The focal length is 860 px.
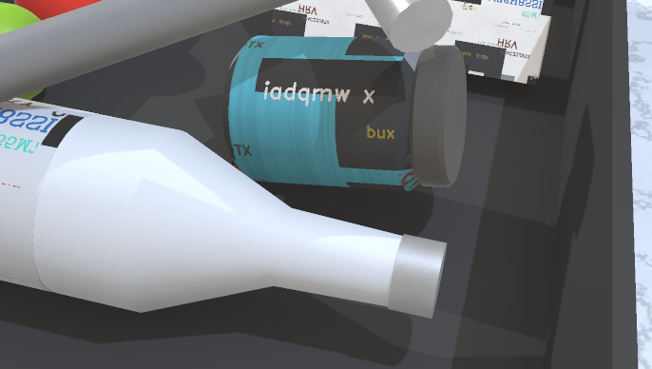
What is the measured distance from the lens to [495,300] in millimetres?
382

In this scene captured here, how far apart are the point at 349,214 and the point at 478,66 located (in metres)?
0.14

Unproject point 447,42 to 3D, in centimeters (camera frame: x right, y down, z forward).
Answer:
(7.3, -8.5, 51.2)

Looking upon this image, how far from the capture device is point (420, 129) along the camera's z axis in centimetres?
36.3

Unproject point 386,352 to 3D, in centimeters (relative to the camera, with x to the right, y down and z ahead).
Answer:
(2.5, 6.9, 35.5)

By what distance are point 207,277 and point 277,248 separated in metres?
0.03

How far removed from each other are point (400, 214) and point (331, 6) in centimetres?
16.0

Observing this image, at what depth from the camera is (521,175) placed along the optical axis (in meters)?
0.46

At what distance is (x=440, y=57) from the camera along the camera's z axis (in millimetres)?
370

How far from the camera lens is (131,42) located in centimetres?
34.2

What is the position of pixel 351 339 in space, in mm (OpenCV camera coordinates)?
(11, 65, 360)

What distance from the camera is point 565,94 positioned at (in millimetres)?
528

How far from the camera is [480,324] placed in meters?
0.37

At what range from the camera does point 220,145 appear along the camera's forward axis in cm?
46.8

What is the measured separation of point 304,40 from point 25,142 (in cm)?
13.2

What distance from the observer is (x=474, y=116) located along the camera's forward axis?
1.649 ft

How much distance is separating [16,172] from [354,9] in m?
0.26
